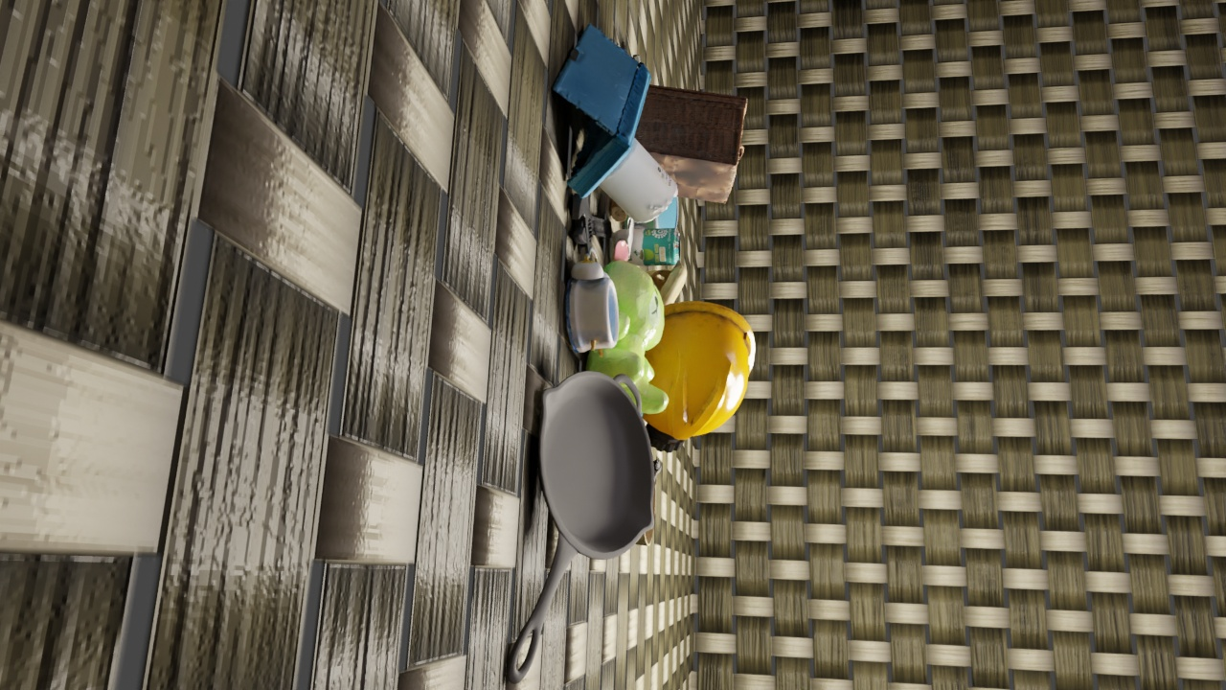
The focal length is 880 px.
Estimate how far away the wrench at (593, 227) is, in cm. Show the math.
Edge pixels: (588, 196), (588, 252)
Physical size across the view: about 7.2 cm
Size in the image = 252 - 196 = 56 px
Distance from the camera = focal length * physical size / size in the image = 880 * 7.2 / 56 = 113.1 cm
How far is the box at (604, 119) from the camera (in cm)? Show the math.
Edge pixels: (613, 41), (572, 190)
Physical size across the view: about 18.4 cm
Size in the image = sqrt((613 - 572)^2 + (190 - 41)^2) = 155 px
Distance from the camera = focal length * physical size / size in the image = 880 * 18.4 / 155 = 104.5 cm
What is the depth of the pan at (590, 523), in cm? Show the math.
Edge pixels: (567, 377), (525, 675)
Physical size across the view: about 29.8 cm
Size in the image = sqrt((567 - 525)^2 + (675 - 377)^2) = 301 px
Distance from the camera = focal length * physical size / size in the image = 880 * 29.8 / 301 = 87.1 cm
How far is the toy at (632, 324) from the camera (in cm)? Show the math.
Edge pixels: (636, 264), (644, 413)
Physical size across the view: about 19.2 cm
Size in the image = sqrt((644 - 636)^2 + (413 - 264)^2) = 149 px
Distance from the camera = focal length * physical size / size in the image = 880 * 19.2 / 149 = 113.4 cm
